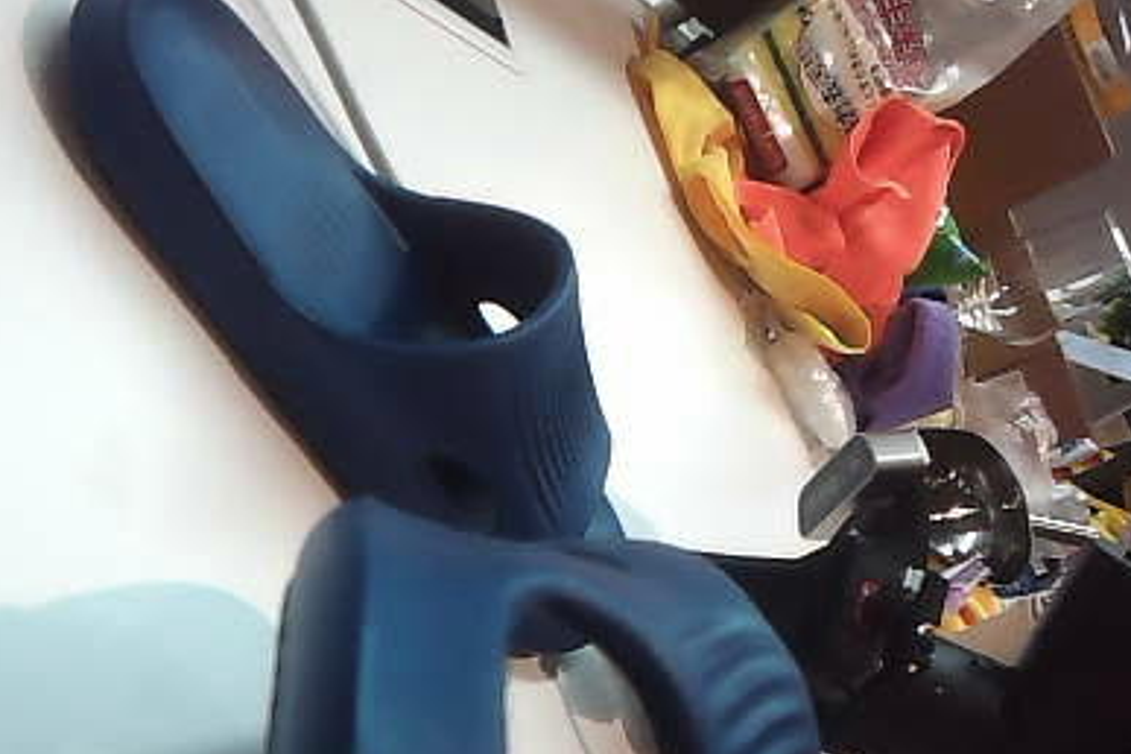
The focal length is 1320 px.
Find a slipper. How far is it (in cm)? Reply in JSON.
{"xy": [343, 284], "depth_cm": 43.4}
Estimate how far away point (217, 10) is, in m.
0.429
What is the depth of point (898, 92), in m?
0.868
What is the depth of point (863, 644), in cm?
48.1
